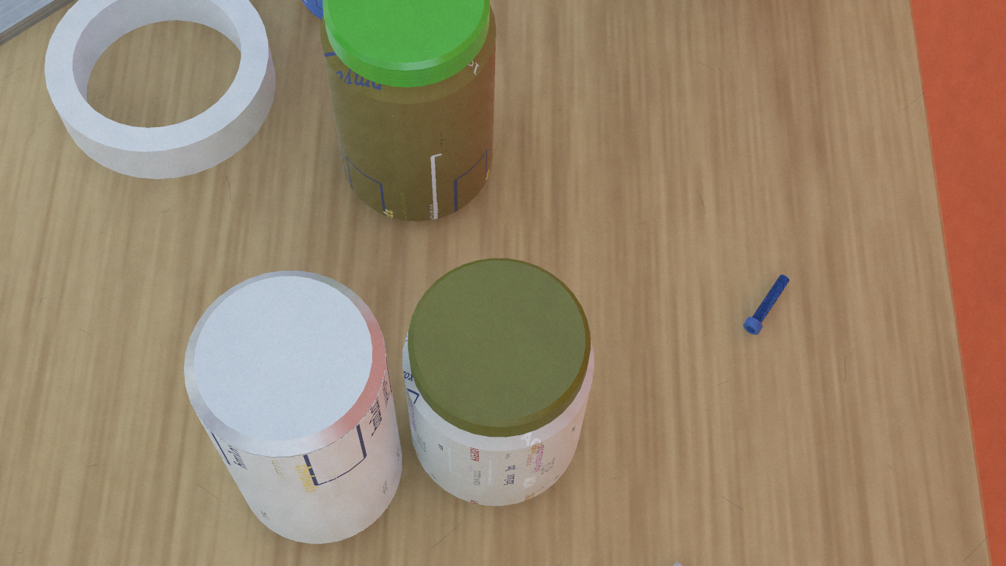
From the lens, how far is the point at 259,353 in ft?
1.389

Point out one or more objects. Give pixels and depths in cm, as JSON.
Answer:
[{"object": "can", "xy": [298, 403], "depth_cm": 41.6}, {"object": "jar", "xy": [497, 380], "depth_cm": 44.7}]

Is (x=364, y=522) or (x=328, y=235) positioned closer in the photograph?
(x=364, y=522)

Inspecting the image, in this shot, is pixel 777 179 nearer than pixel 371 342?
No

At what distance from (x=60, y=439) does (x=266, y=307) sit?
159 mm

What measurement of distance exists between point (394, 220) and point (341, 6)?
4.90 inches

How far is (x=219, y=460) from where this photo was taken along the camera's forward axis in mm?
534

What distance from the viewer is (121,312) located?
1.841 ft

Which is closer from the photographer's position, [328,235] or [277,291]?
[277,291]

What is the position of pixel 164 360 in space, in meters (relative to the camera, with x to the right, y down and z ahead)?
(-0.144, 0.033, 0.552)

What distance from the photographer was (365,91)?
492mm

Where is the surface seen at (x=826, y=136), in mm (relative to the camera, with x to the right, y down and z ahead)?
(152, -68, 607)

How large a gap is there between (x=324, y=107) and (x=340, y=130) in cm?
7.0

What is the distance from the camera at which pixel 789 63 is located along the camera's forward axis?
62.4cm

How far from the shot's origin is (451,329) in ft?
1.493

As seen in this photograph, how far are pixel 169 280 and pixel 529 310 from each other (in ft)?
0.625

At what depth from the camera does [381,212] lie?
1.891 feet

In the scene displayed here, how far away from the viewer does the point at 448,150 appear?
1.735 ft
